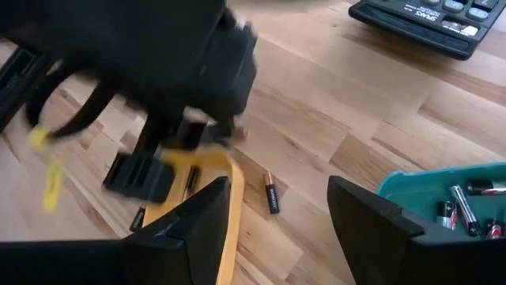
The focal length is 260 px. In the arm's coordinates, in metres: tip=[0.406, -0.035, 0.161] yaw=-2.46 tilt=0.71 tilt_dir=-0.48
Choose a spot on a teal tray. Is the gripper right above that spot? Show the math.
Teal tray: at (415, 190)
Going straight down, the gripper lands at: (321, 206)
Gap right in the picture ≈ 0.085 m
Gap up in the picture ≈ 0.013 m
Picture right, in the arm's axes = (cos(yaw), sin(yaw)) = (cos(-2.46), sin(-2.46)) = (-0.777, -0.630)
Picture up, in the arm's axes = (-sin(yaw), cos(yaw)) = (0.630, -0.777)
Move = gap right · picture right + gap up · picture up = 0.085 · (-0.777, -0.630) + 0.013 · (0.630, -0.777) = (-0.058, -0.064) m
New position = tip + move = (0.406, -0.035) + (-0.058, -0.064) = (0.348, -0.099) m
Distance to move = √((-0.058)² + (-0.064)²) = 0.086 m
Lined up (within 0.02 m)? 0.086 ≥ 0.02, so no
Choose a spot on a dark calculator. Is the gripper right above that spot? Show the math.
Dark calculator: at (447, 24)
Going straight down, the gripper lands at: (321, 206)
Gap right in the picture ≈ 0.131 m
Gap up in the picture ≈ 0.166 m
Picture right, in the arm's axes = (cos(yaw), sin(yaw)) = (cos(-2.46), sin(-2.46)) = (-0.777, -0.630)
Picture up, in the arm's axes = (-sin(yaw), cos(yaw)) = (0.630, -0.777)
Move = gap right · picture right + gap up · picture up = 0.131 · (-0.777, -0.630) + 0.166 · (0.630, -0.777) = (0.003, -0.212) m
New position = tip + move = (0.406, -0.035) + (0.003, -0.212) = (0.409, -0.247) m
Distance to move = √(0.003² + (-0.212)²) = 0.212 m
Lined up (within 0.02 m)? 0.212 ≥ 0.02, so no
